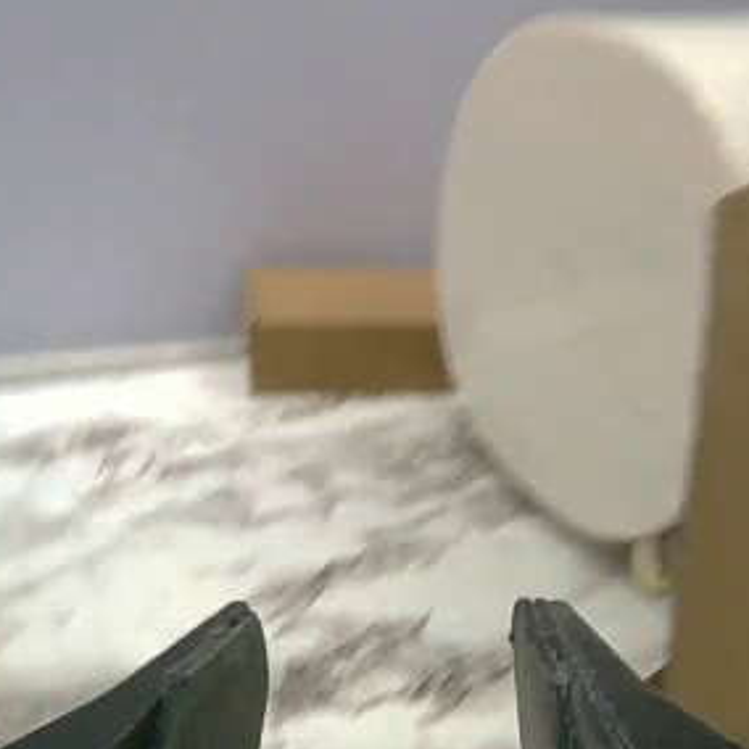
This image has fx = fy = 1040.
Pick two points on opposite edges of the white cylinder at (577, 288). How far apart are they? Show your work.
Actual size ≈ 24.1 cm
Endpoints: (509, 475), (677, 20)
Apparent size = sqrt((677 - 509)^2 + (475 - 20)^2) = 485 px
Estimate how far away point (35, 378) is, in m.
0.644
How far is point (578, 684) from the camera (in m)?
0.107
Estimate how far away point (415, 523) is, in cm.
54.7
